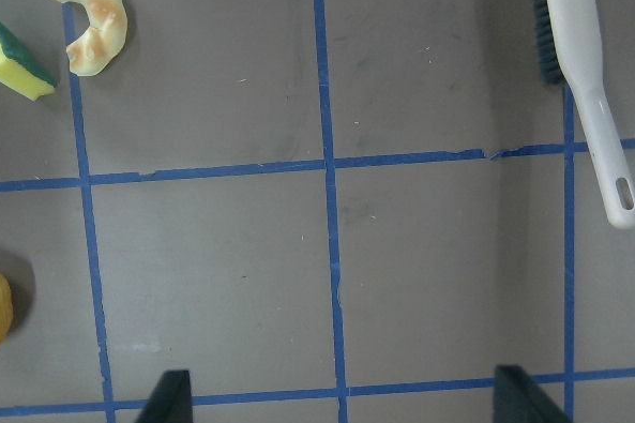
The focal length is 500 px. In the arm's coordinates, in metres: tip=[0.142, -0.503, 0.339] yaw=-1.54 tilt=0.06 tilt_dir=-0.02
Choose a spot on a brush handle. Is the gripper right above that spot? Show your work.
Brush handle: at (623, 209)
Spot straight below the gripper: (317, 242)
Offset right in the picture: about 0.253 m
Offset up in the picture: about 0.035 m
Picture right, in the arm's axes = (cos(yaw), sin(yaw)) = (cos(-1.54), sin(-1.54)) = (0.031, -1.000)
Picture up, in the arm's axes = (-sin(yaw), cos(yaw)) = (1.000, 0.031)
Move = offset right * picture right + offset up * picture up = 0.253 * (0.031, -1.000) + 0.035 * (1.000, 0.031) = (0.043, -0.252) m
Goal = tip + move = (0.142, -0.503) + (0.043, -0.252) = (0.185, -0.755) m
Distance to move = sqrt(0.043^2 + (-0.252)^2) = 0.256 m
Lined up (within 0.02 m)? 0.256 >= 0.02, so no
